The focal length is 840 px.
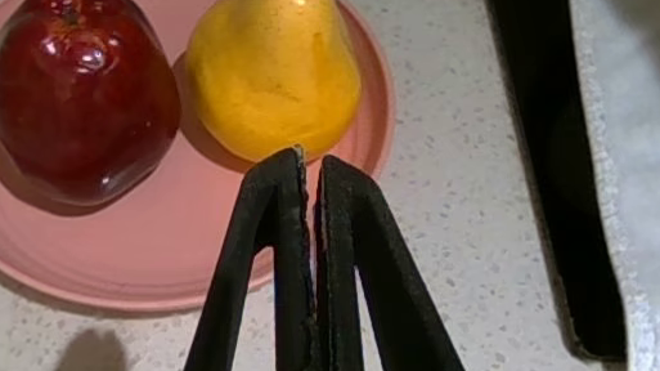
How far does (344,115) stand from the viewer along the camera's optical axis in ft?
1.068

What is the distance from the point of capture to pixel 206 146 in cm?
34.4

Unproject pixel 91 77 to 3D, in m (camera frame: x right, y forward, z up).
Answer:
(-0.080, 0.273, 0.036)

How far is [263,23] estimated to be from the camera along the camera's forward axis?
294 mm

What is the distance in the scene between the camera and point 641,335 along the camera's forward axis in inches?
12.38

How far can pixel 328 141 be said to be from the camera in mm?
330

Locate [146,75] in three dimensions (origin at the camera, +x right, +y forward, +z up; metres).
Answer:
(-0.064, 0.286, 0.038)

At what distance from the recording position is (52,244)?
1.024ft

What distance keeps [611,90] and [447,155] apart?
8.2 cm

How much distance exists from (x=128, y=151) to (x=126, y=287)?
0.052 meters

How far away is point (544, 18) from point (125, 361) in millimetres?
259

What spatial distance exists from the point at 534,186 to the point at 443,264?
5.8 cm

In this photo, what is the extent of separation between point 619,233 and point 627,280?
22 mm

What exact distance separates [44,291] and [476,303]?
0.164m

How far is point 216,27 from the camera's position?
31.3 cm

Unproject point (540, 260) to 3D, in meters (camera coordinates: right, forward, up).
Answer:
(0.082, 0.344, -0.030)

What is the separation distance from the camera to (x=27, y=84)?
27.1cm

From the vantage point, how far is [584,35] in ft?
1.338
